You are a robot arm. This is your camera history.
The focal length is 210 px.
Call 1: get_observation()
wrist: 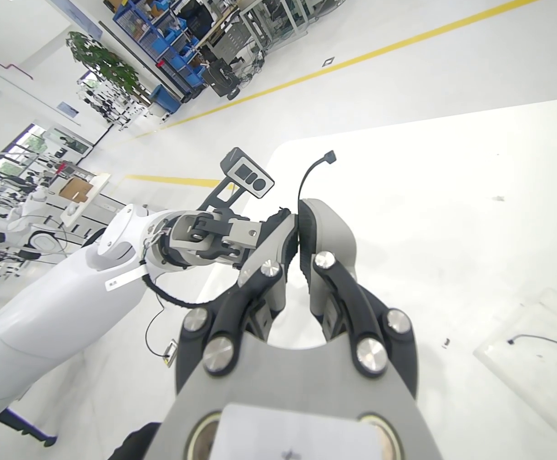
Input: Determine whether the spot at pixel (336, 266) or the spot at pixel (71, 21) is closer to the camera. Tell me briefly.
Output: The nearer one is the spot at pixel (336, 266).
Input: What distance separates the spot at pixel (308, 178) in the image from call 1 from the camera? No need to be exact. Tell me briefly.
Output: Its depth is about 0.50 m.
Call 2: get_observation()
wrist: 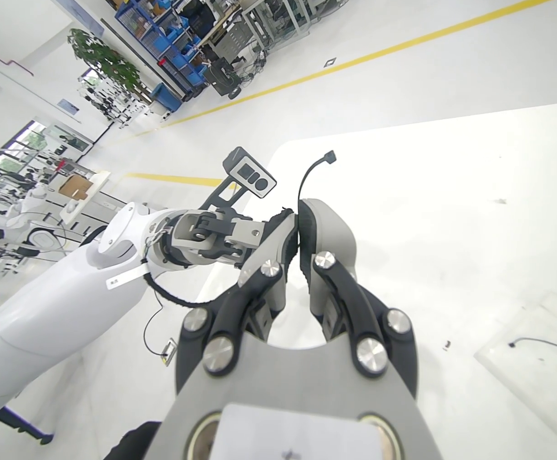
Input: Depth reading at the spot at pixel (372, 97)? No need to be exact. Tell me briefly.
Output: 1.47 m, roughly.
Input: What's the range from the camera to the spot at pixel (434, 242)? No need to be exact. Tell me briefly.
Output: Estimated at 0.28 m.
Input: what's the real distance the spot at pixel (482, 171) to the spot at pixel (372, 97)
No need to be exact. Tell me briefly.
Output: Just about 1.60 m.
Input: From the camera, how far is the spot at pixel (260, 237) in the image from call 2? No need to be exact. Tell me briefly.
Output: The depth is 0.17 m.
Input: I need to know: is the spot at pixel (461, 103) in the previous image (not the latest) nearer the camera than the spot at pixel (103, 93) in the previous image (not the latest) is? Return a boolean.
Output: true
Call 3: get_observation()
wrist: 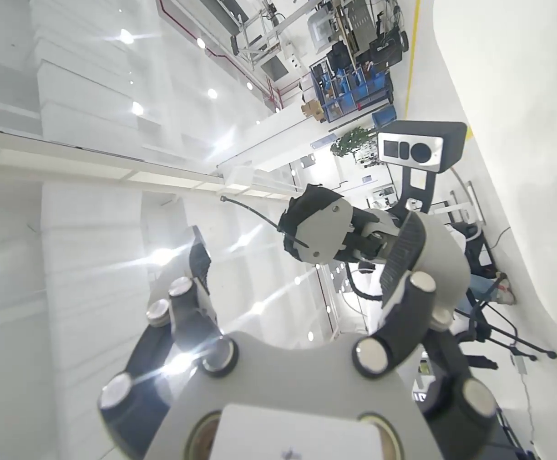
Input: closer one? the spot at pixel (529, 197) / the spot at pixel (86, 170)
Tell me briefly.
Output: The spot at pixel (529, 197), it seems.
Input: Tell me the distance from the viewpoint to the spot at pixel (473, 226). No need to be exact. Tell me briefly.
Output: Estimated at 2.10 m.
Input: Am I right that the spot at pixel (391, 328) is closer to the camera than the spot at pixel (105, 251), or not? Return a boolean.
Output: true
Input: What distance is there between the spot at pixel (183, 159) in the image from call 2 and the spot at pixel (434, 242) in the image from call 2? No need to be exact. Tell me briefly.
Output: Looks like 3.56 m.
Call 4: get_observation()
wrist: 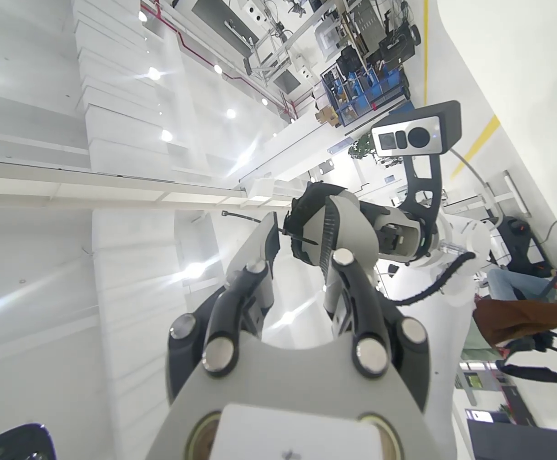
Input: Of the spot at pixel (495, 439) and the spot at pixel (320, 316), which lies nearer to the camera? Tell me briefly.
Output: The spot at pixel (495, 439) is nearer the lens.
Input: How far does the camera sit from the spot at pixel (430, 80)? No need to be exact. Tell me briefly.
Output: The depth is 2.65 m.
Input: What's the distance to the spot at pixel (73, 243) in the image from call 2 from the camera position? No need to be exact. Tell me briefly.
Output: Close to 2.78 m.
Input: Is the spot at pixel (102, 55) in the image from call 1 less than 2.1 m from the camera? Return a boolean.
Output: false
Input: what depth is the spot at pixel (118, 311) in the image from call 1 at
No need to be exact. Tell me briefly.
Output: It's about 0.28 m away.
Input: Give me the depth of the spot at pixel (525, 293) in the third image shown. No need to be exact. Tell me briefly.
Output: Maybe 1.69 m.
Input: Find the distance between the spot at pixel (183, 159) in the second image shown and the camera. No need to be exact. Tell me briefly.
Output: Close to 3.20 m.
